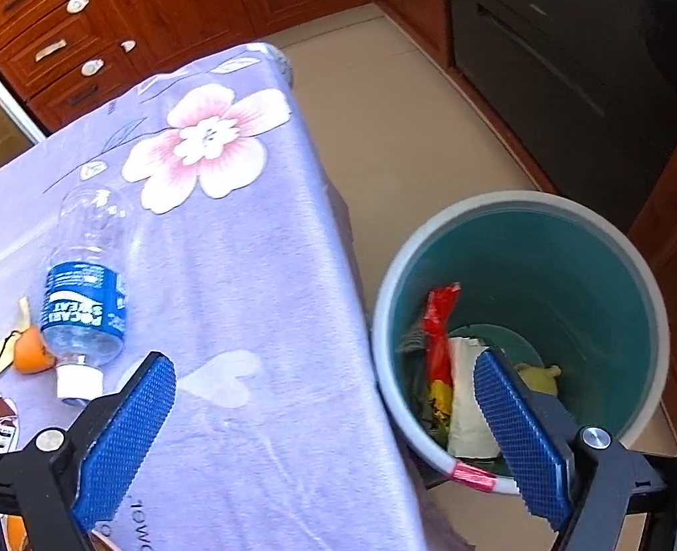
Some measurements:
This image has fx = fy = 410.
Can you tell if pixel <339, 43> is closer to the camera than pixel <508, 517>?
no
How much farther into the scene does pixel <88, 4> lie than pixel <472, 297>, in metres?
roughly 0.392 m
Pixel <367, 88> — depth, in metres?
roughly 1.046 m
